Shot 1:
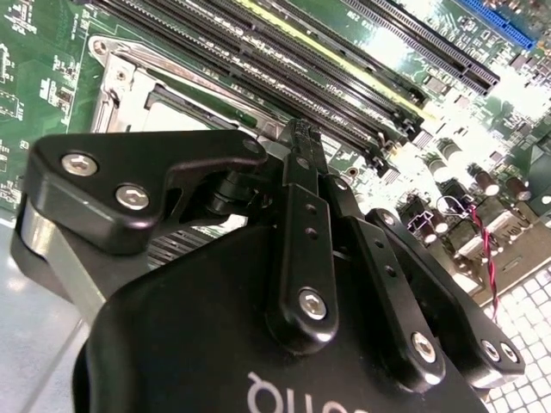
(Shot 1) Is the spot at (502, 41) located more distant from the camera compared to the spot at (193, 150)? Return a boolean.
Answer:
True
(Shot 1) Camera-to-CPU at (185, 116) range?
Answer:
Around 6.0in.
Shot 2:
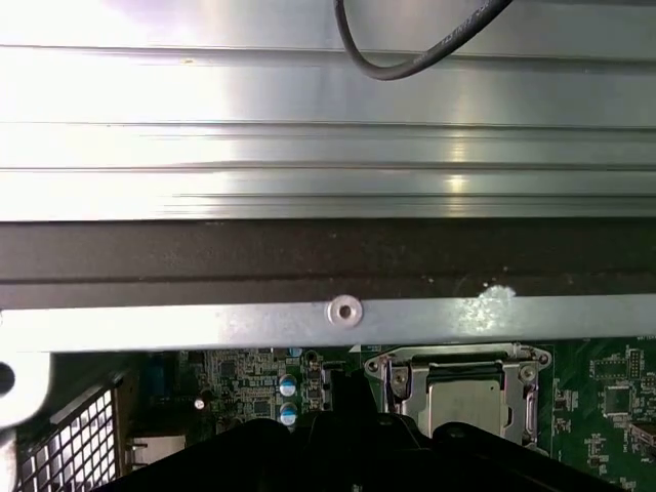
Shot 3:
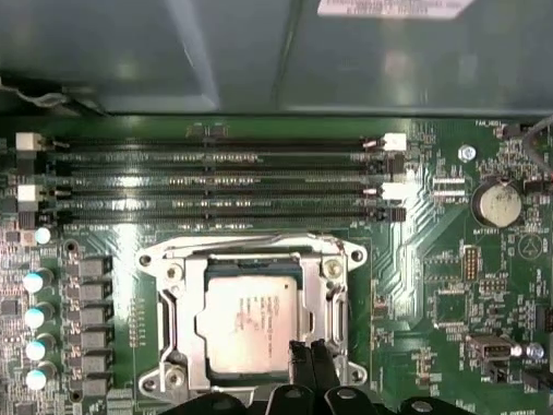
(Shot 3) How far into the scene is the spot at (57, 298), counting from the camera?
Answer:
Its depth is about 7.6in.
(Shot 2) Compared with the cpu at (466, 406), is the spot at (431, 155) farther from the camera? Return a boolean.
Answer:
True
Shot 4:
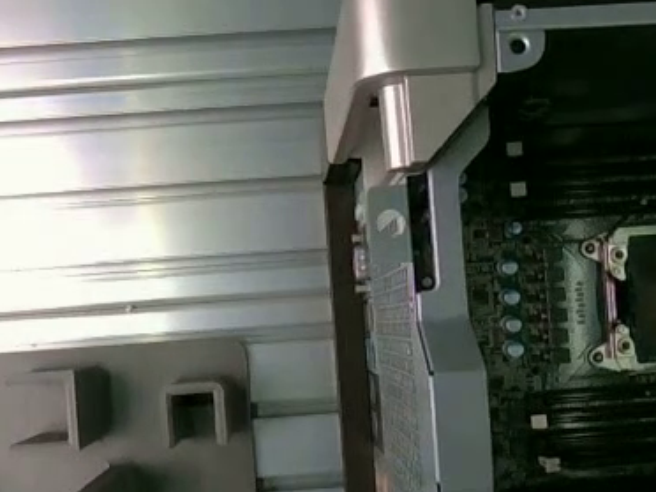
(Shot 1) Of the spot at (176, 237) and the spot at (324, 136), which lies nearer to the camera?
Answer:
The spot at (324, 136), it seems.
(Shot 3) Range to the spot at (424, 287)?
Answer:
It's about 7.9in away.
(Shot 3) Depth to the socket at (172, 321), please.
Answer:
Maybe 7.5in.
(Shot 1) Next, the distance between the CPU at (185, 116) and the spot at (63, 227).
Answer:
I'd say 3.6in.
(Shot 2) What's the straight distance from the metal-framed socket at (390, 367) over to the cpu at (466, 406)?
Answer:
Estimated: 1.8in.
